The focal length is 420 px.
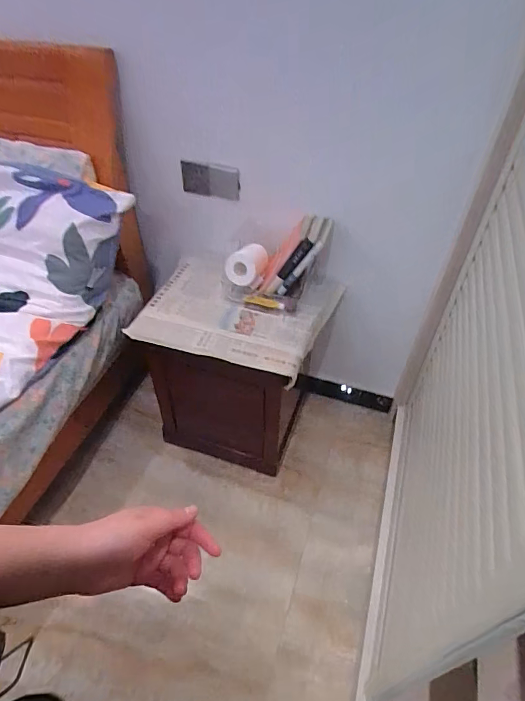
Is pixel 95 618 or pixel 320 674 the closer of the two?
pixel 320 674

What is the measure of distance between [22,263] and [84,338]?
10.36 inches

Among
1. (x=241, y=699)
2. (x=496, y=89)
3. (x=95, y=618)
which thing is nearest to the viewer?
(x=496, y=89)

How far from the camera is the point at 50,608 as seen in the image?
1119 mm

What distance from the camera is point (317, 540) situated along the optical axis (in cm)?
125.6

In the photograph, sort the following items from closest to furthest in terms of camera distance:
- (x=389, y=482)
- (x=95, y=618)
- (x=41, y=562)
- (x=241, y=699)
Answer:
(x=41, y=562) → (x=241, y=699) → (x=95, y=618) → (x=389, y=482)

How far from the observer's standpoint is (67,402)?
1102 millimetres

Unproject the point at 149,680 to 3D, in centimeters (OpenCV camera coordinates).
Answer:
(-27.9, 81.1, 102.8)

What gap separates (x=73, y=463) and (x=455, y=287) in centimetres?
124.6

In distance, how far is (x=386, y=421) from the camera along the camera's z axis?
1.562m

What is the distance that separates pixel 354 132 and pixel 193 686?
4.413 ft

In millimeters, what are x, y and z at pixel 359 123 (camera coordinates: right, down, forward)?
(199, -467, 861)

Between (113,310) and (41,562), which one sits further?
(113,310)

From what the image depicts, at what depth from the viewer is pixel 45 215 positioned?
109.9 cm

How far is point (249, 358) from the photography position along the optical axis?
3.372 feet

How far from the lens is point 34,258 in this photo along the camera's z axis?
111.4cm

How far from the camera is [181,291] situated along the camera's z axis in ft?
4.020

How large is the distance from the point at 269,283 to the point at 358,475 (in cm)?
70.7

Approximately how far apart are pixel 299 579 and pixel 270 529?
171 mm

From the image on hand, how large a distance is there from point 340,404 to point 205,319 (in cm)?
72.9

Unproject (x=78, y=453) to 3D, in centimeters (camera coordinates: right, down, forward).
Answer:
(-59.2, 33.1, 134.2)

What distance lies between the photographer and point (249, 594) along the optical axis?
45.76 inches

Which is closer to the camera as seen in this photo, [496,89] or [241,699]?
[496,89]
